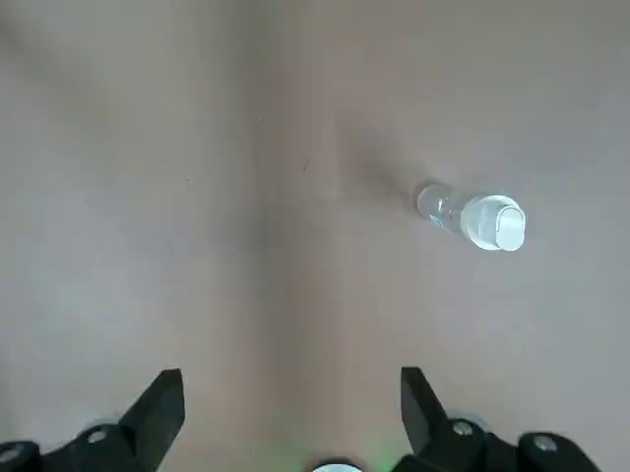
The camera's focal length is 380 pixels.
**How do the point at column 179, row 69 and the condiment bottle located at column 472, row 218 compare, which is closer to the camera?**
The condiment bottle located at column 472, row 218.

**What distance is the point at column 313, row 445 from the camera at? Roughly is fine.**
Somewhere near 28 in.

**How far from the camera would you say the point at column 583, row 184 is? Roughly is fine.**
Roughly 24 in.

**What's the range from the camera to the point at column 242, row 105? Roughly is fine.**
Roughly 24 in from the viewpoint.

**Where along the depth axis is the point at column 608, row 421, counting from the camera? Roughly is fine.**
The point at column 608, row 421 sits about 27 in away.

**What's the range from the camera to the point at column 219, row 369? Roughly is fine.**
About 27 in.

**What's the z-distance of the point at column 59, row 174 from the camera? Roughly is fine.**
I'd say 25 in.

**What's the straight distance from the condiment bottle located at column 472, row 218 over to the point at column 59, row 174? Roughly is fine.**
Around 25 in.

